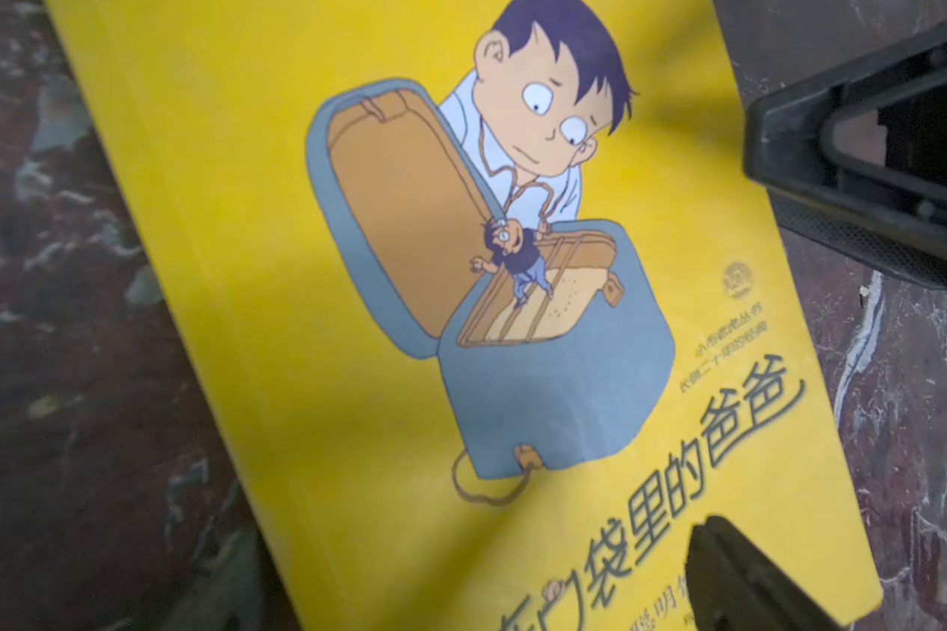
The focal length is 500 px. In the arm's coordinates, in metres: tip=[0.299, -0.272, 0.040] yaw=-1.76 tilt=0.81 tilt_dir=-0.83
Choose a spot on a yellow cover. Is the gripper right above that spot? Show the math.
Yellow cover: at (491, 426)
Going straight down, the gripper lands at: (439, 514)
Offset right in the image ≈ 0.012 m
Offset up in the image ≈ 0.017 m
Image right, in the arm's axes = (cos(yaw), sin(yaw)) = (cos(-1.76), sin(-1.76)) = (-0.188, -0.982)
Image up, in the arm's axes = (-sin(yaw), cos(yaw)) = (0.982, -0.188)
Move = offset right * image right + offset up * image up = 0.012 * (-0.188, -0.982) + 0.017 * (0.982, -0.188) = (0.014, -0.015) m
Goal = tip + move = (0.299, -0.272) + (0.014, -0.015) = (0.313, -0.287) m
Distance to move = sqrt(0.014^2 + (-0.015)^2) = 0.021 m
Lined up (within 0.02 m)? 0.021 >= 0.02, so no
